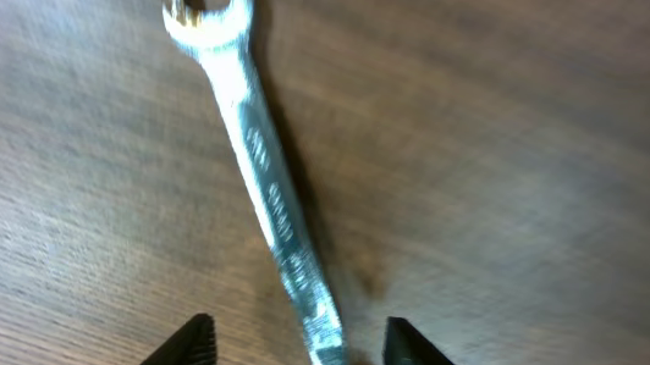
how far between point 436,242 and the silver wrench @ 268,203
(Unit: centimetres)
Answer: 4.4 centimetres
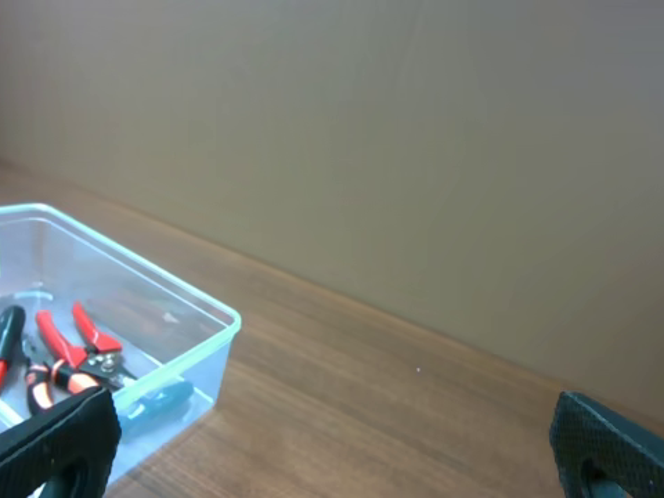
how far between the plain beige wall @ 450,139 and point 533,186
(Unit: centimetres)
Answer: 11.5 centimetres
